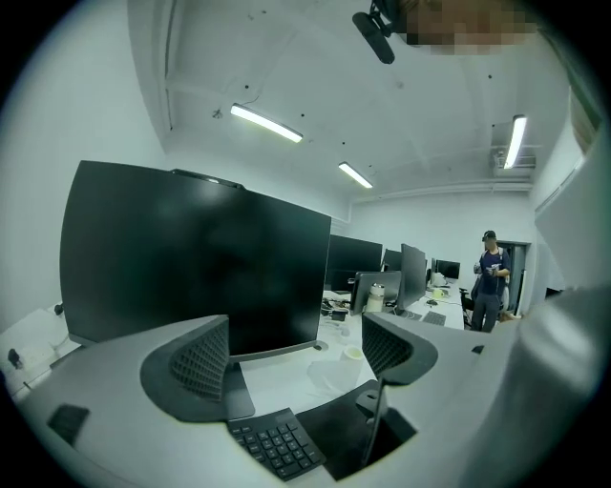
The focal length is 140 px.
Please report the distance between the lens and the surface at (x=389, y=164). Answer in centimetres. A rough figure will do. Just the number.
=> 299
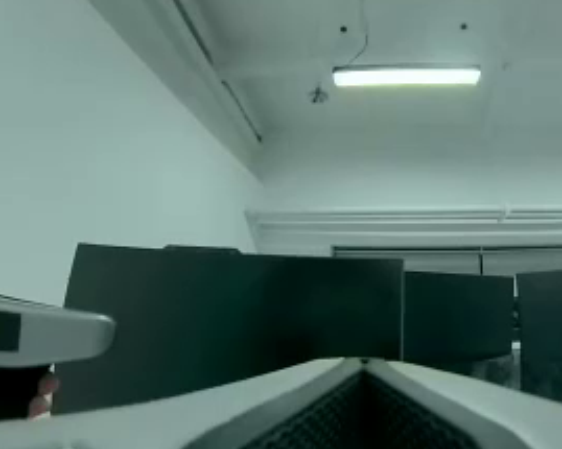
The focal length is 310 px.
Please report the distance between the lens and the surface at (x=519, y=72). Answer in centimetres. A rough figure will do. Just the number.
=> 224
